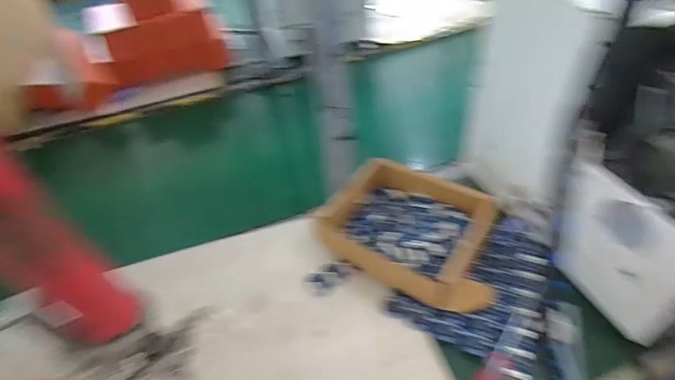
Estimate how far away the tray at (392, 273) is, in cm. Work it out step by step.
Opposite edges: (315, 229), (494, 290)
Physical size ~ 23.1 cm
Size in the image = sqrt((494 - 315)**2 + (290 - 229)**2) = 189 px
Focal length ~ 420 px
Distance = focal length * physical size / size in the image = 420 * 23.1 / 189 = 51.3 cm
